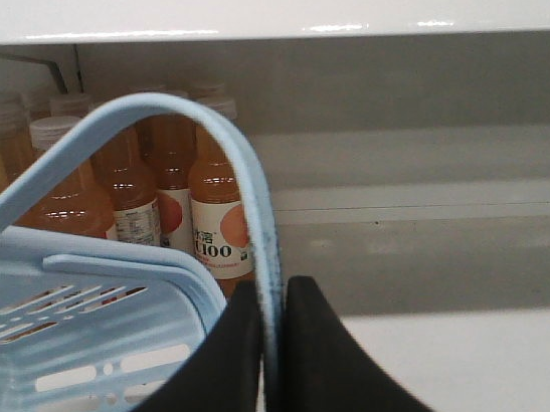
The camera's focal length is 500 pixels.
[INFO] basket handle position in the image: (253,197)
